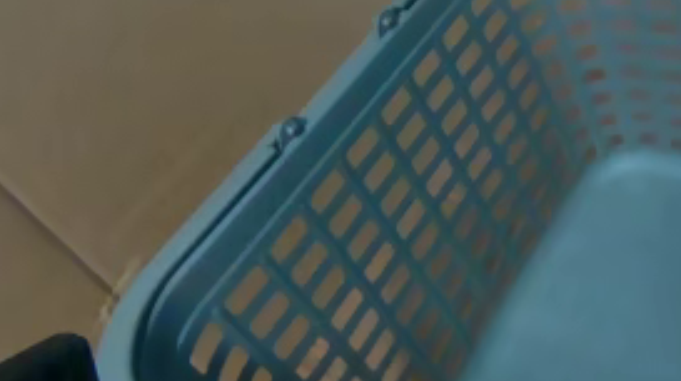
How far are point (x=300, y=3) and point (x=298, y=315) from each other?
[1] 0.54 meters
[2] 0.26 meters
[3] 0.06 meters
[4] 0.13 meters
[2] 0.26 meters
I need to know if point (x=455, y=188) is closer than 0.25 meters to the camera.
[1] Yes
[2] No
[2] No
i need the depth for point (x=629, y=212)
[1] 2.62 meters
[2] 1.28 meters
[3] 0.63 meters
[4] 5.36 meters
[3] 0.63 meters
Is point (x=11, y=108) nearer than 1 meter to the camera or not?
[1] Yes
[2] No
[1] Yes
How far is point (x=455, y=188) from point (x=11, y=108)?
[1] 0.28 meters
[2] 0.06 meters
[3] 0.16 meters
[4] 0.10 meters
[1] 0.28 meters
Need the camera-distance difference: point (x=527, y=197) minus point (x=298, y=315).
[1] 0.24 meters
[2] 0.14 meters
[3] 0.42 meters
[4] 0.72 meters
[2] 0.14 meters
